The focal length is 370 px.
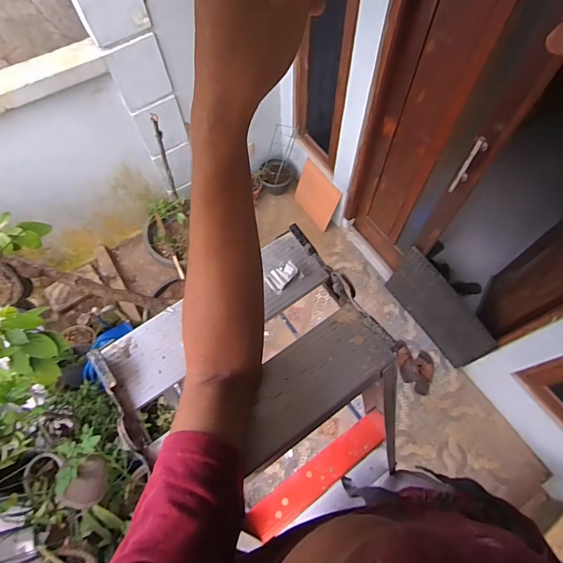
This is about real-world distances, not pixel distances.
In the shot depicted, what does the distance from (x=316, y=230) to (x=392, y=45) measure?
1.385m

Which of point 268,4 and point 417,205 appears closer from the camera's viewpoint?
point 268,4

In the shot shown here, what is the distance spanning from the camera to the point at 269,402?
1.293 feet

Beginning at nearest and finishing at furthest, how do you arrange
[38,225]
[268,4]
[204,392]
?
[268,4], [204,392], [38,225]

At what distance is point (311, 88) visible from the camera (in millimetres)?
2189

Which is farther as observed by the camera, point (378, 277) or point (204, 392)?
point (378, 277)

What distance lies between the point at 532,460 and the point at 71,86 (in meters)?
3.140

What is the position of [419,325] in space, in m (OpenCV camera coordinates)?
(0.920, 0.291, 2.448)

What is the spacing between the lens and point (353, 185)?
93.49 inches

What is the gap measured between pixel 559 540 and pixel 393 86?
2251 mm

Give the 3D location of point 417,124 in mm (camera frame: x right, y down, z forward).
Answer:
(644, -745, 1737)

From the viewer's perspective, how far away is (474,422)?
85.33 inches

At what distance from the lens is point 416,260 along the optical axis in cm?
228.7

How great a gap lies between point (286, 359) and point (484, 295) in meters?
2.601

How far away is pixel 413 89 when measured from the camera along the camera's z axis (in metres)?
1.638

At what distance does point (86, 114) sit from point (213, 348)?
215.6cm

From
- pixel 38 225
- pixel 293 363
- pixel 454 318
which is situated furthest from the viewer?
pixel 454 318

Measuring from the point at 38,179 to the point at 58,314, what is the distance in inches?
36.59

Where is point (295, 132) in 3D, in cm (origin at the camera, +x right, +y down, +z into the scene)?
(9.8, -104.1, 255.7)

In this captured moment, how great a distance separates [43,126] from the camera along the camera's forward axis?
6.207 ft

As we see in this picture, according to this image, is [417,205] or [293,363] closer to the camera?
[293,363]

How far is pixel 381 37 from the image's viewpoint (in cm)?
150.8

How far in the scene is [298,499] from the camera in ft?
1.954
